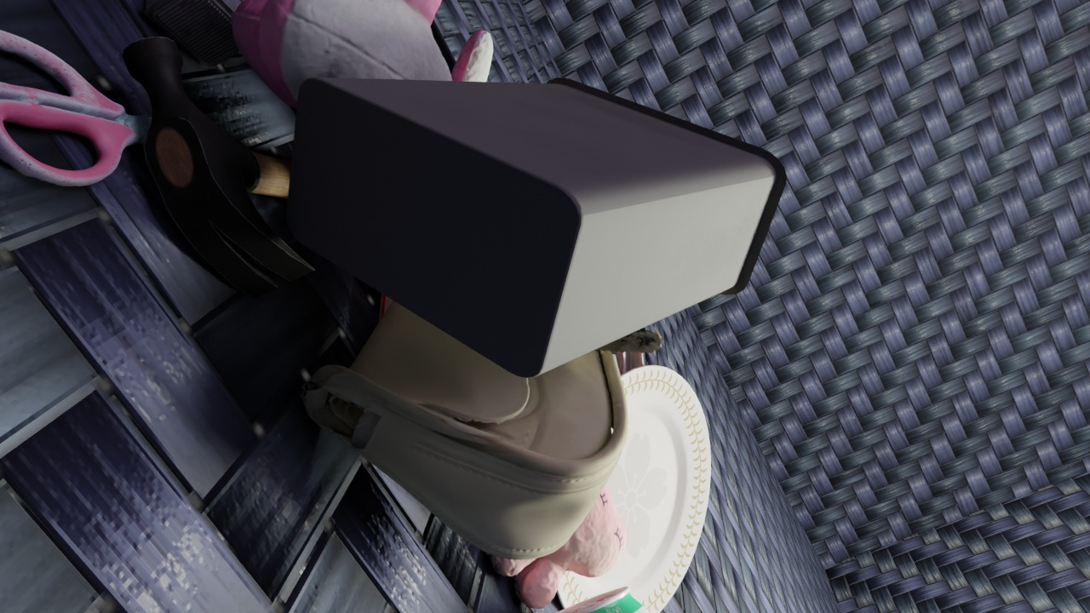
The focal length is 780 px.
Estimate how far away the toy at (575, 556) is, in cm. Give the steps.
Endpoints: (499, 574), (615, 506)
Real size: about 9.9 cm
Apparent size = sqrt((615 - 499)^2 + (574 - 506)^2) = 134 px
Depth = focal length * real size / apparent size = 780 * 9.9 / 134 = 57.6 cm
